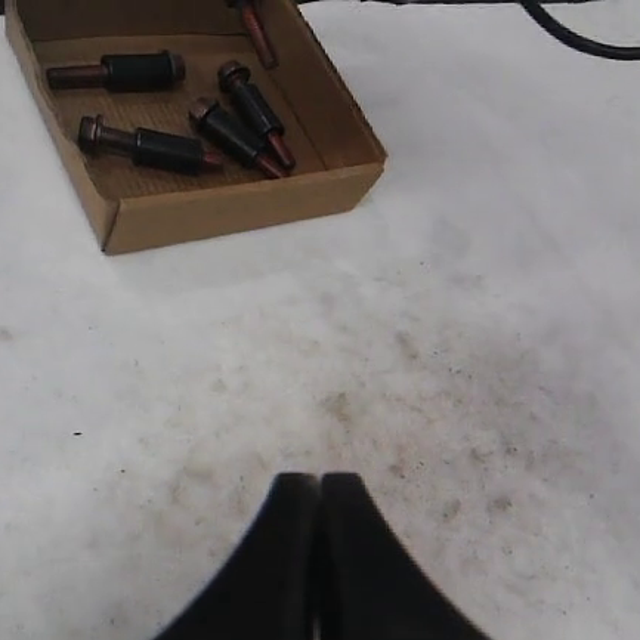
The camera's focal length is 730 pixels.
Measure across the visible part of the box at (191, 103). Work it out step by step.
True size: about 16.6 cm
Endpoints: (49, 130), (340, 76)
Apparent size = sqrt((340 - 49)^2 + (130 - 76)^2) = 296 px
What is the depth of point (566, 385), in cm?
41.5
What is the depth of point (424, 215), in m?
0.45
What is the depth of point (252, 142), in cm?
40.1
